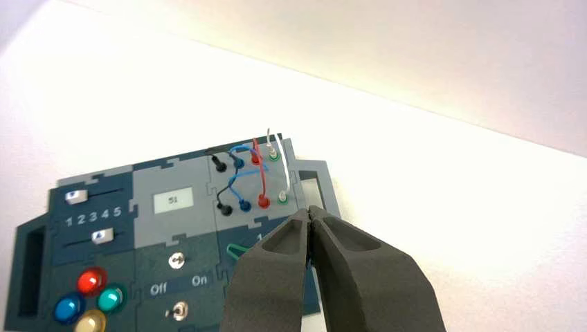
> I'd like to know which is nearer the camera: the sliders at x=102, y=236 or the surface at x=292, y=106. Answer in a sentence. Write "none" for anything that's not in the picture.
For the sliders at x=102, y=236 versus the surface at x=292, y=106, closer to the camera is the sliders at x=102, y=236.
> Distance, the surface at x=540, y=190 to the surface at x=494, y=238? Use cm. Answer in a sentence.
The distance separating the surface at x=540, y=190 and the surface at x=494, y=238 is roughly 10.7 centimetres.
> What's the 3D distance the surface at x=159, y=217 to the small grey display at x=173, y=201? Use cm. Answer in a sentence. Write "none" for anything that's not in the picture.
The vector from the surface at x=159, y=217 to the small grey display at x=173, y=201 has a length of 2.5 centimetres.
